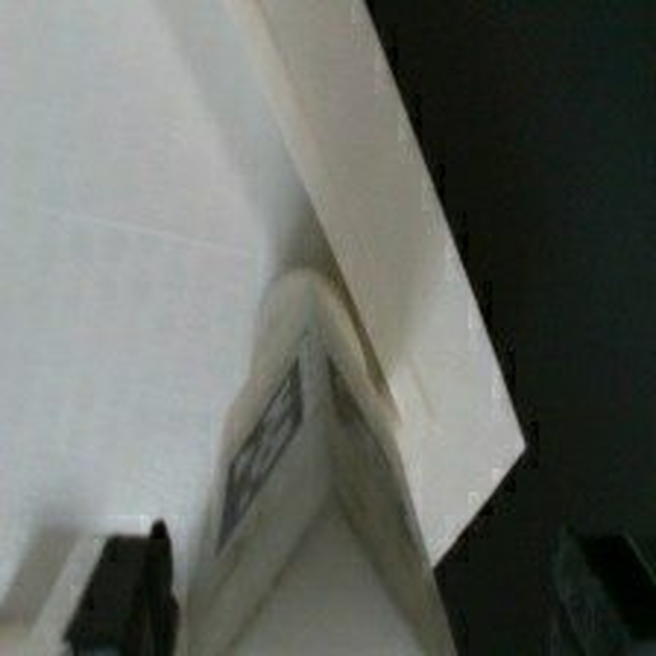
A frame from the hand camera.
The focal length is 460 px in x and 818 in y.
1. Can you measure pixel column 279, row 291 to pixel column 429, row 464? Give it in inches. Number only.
2.1
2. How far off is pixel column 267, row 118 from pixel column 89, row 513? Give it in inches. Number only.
3.6
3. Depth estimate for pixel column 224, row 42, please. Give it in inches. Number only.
5.3
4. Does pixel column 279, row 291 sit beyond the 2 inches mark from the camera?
yes
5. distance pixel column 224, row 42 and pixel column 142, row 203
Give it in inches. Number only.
1.4
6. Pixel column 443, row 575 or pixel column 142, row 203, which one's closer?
pixel column 142, row 203
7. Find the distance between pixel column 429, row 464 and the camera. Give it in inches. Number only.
5.2
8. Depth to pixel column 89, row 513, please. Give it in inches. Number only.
5.9
